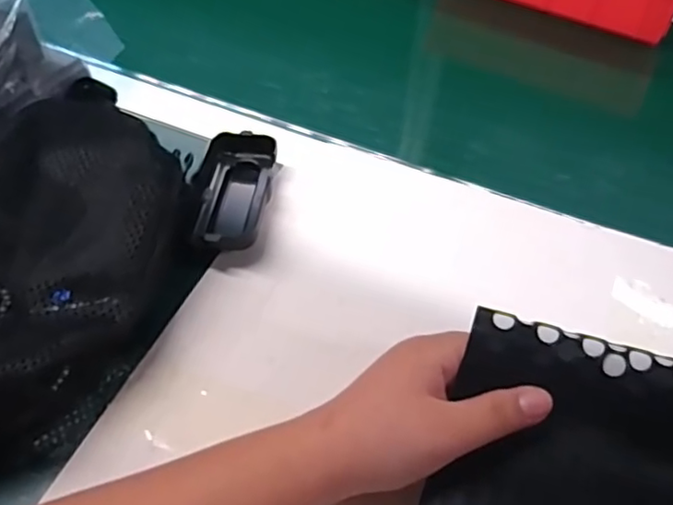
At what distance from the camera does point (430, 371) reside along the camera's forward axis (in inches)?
11.20

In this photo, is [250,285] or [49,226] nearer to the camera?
[49,226]

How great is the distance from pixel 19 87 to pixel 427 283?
1.035 feet

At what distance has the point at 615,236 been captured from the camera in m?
0.425

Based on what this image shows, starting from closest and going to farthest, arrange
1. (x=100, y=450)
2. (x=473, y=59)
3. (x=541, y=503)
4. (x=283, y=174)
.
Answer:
(x=541, y=503) < (x=100, y=450) < (x=283, y=174) < (x=473, y=59)

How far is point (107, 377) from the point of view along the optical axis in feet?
1.168

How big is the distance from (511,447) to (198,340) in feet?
0.629

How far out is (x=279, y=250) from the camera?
41.5 cm

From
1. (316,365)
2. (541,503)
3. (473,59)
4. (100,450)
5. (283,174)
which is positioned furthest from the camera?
(473,59)

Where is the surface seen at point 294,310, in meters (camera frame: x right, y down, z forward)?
(-0.025, 0.036, 0.383)

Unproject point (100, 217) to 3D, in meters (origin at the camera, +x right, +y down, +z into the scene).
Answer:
(-0.138, -0.022, 0.362)

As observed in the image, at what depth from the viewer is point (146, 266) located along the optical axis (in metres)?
0.344

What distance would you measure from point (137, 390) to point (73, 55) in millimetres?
268

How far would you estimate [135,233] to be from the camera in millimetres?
355

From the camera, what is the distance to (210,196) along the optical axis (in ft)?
1.432

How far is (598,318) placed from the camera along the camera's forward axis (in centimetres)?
38.6

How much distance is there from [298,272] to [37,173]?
0.167 meters

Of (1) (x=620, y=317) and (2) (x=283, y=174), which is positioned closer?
(1) (x=620, y=317)

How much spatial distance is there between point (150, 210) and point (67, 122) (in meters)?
0.101

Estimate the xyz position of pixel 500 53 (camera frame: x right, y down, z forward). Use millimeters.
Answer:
(232, -282, 795)

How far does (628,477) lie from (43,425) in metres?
0.291

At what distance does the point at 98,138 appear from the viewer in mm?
396

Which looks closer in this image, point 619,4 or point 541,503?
point 541,503
